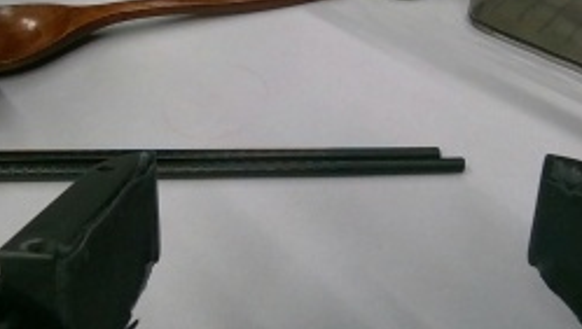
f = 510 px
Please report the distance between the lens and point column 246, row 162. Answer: Maybe 16.5 centimeters.
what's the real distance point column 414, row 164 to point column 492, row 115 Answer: Around 3.4 centimeters, point to point.
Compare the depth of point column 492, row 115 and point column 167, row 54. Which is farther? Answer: It's point column 167, row 54.
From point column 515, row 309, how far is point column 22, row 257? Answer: Best guess: 11.3 centimeters.
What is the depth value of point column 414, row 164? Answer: 15.8 centimeters or so.
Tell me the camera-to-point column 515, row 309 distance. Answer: That's 12.8 centimeters.
